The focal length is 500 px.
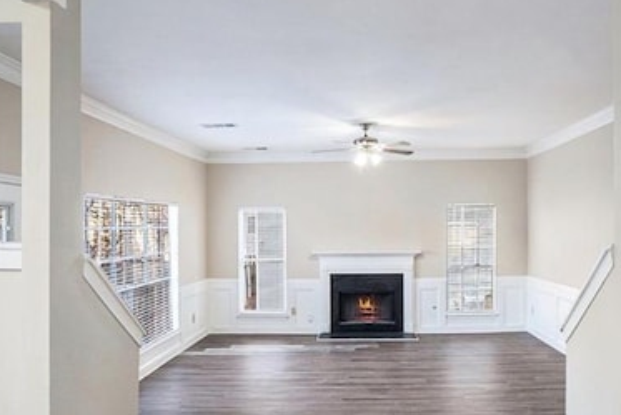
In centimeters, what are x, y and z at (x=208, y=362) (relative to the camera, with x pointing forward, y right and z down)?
(602, -119, 187)

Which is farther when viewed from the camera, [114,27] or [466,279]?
[466,279]

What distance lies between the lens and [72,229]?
7.68ft

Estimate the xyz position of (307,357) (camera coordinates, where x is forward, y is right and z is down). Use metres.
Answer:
(6.08, -0.02, 1.87)

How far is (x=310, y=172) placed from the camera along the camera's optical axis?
7.59 metres

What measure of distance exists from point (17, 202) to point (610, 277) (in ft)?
13.1

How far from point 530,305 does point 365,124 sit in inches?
153

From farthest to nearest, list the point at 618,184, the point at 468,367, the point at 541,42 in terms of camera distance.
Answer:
the point at 468,367, the point at 541,42, the point at 618,184

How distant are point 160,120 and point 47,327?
3.85m

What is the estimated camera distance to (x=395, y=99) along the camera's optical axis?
4507 mm

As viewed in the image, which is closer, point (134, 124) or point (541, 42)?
point (541, 42)

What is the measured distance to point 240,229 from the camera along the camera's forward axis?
7.73 meters

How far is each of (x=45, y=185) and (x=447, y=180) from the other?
238 inches

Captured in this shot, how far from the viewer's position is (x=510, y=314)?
713 centimetres

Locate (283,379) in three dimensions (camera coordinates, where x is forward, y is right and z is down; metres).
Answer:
(5.23, -0.26, 1.83)

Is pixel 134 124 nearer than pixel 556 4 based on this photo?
No

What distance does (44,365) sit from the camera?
2.13 m

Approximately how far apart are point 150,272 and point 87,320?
12.6 ft

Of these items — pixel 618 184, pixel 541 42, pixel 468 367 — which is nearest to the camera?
pixel 618 184

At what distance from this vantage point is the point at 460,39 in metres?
3.12

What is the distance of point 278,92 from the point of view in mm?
4412

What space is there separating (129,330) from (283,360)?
349cm

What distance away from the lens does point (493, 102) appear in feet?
15.0
